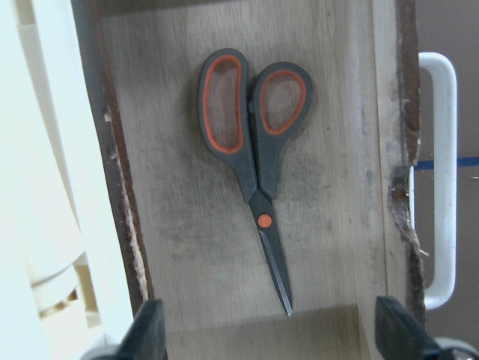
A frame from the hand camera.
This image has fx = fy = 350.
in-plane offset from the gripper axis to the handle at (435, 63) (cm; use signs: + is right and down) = [+10.1, -12.1]
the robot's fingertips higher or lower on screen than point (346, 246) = lower
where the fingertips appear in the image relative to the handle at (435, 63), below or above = below
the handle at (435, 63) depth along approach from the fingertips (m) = 0.056
